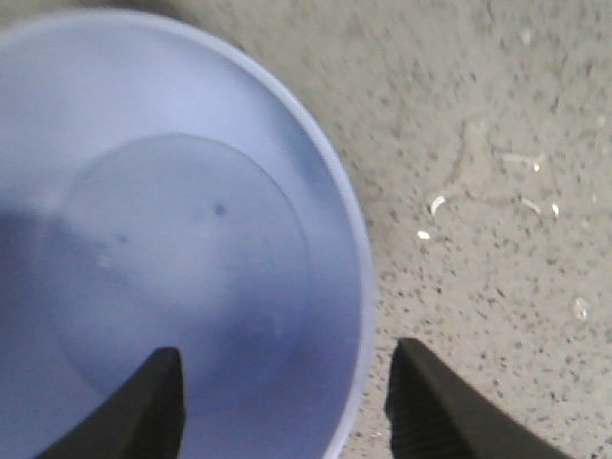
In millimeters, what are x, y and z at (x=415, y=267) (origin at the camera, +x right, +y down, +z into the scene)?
(39, 14, 201)

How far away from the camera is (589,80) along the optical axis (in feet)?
0.63

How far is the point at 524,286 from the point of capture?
19.6cm

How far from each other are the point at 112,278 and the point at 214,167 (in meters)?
0.06

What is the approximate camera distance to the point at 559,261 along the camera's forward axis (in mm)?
194

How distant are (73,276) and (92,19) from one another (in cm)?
10.2

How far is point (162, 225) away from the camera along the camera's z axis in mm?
205

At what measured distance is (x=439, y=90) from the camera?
20.0cm

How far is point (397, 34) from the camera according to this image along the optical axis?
202mm

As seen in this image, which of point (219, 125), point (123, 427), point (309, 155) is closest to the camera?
point (123, 427)

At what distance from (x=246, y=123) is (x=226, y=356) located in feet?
0.27

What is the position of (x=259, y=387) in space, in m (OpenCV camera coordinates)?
(-0.017, 0.056, 0.197)

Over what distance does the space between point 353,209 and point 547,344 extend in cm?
10.4

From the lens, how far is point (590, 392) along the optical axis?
19.2 cm

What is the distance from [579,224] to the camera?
0.633 feet

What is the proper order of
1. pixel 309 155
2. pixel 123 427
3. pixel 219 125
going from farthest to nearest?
pixel 219 125, pixel 309 155, pixel 123 427

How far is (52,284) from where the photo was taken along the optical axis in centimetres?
20.9

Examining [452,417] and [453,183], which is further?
[453,183]

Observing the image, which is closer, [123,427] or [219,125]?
[123,427]

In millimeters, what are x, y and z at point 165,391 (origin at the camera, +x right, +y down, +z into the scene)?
(-25, 28, 96)

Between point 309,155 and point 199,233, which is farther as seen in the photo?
point 199,233

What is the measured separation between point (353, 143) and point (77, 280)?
0.380 feet

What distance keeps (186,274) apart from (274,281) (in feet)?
0.11
